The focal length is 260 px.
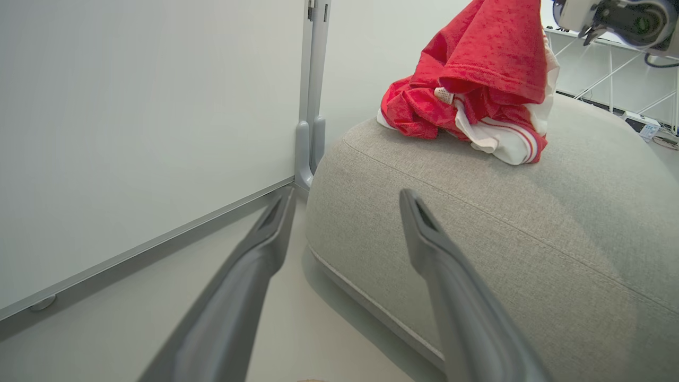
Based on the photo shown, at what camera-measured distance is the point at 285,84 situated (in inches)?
22.77

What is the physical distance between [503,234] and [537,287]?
0.059 m

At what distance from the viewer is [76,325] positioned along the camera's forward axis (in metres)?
0.401

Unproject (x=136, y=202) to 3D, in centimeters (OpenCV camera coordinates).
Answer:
(-35.6, 3.7, 43.8)

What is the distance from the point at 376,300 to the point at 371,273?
5.1 cm

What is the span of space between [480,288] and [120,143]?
496mm

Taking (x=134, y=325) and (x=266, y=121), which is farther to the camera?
(x=266, y=121)

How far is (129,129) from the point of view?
384 mm

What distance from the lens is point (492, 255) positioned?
0.900 ft

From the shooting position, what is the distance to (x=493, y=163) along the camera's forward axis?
33.6 centimetres

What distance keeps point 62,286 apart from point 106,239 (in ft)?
0.325

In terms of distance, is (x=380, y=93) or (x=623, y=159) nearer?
(x=623, y=159)

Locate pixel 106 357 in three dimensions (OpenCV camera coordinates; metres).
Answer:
(-0.366, 0.275, 0.374)

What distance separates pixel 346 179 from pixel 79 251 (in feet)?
1.480

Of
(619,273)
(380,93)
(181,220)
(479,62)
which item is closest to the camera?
(619,273)

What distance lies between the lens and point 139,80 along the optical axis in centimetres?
36.6

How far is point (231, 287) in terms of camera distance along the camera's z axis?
2.58 inches

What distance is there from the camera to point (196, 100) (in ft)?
1.454

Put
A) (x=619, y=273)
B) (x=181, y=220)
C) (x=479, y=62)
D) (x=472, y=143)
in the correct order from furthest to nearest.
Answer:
(x=181, y=220)
(x=472, y=143)
(x=479, y=62)
(x=619, y=273)

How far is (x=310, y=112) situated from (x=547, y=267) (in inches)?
22.91

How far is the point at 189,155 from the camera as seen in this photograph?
477mm

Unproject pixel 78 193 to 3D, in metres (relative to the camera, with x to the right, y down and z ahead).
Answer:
(-0.391, 0.018, 0.365)
